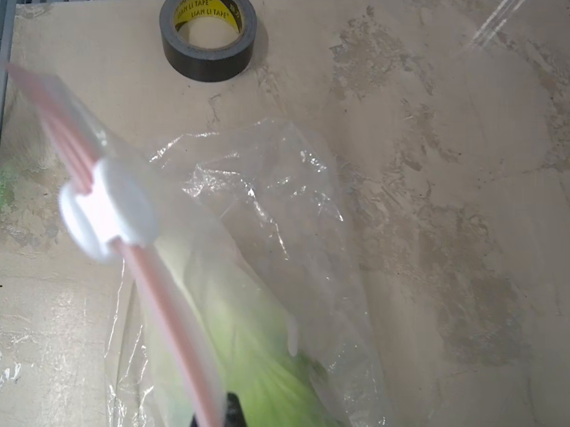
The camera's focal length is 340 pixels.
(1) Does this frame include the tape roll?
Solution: Yes
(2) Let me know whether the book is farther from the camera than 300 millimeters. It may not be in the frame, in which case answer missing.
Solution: missing
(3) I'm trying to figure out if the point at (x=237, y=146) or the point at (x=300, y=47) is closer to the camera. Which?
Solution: The point at (x=237, y=146)
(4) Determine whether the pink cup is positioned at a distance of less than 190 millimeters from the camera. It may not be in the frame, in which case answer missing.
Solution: missing
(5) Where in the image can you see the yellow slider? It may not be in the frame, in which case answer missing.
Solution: missing
